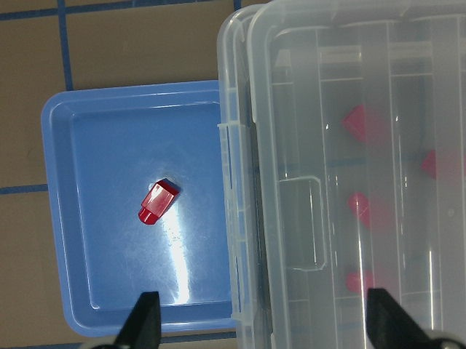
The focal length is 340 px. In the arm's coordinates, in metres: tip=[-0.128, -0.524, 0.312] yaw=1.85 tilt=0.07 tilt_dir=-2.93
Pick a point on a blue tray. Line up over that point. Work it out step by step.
Blue tray: pixel (113, 141)
Going straight down, the gripper lands at: (249, 232)
Offset right in the picture: about -0.179 m
Offset up in the picture: about 0.097 m
Picture right, in the arm's axes = (cos(yaw), sin(yaw)) = (cos(1.85), sin(1.85)) = (-0.276, 0.961)
Picture up, in the arm's axes = (-sin(yaw), cos(yaw)) = (-0.961, -0.276)
Move = offset right * picture right + offset up * picture up = -0.179 * (-0.276, 0.961) + 0.097 * (-0.961, -0.276) = (-0.044, -0.199) m
Goal = tip + move = (-0.128, -0.524) + (-0.044, -0.199) = (-0.172, -0.723) m
Length of the move = sqrt((-0.044)^2 + (-0.199)^2) = 0.204 m
Lined up to begin with (within 0.02 m)? 0.204 >= 0.02, so no
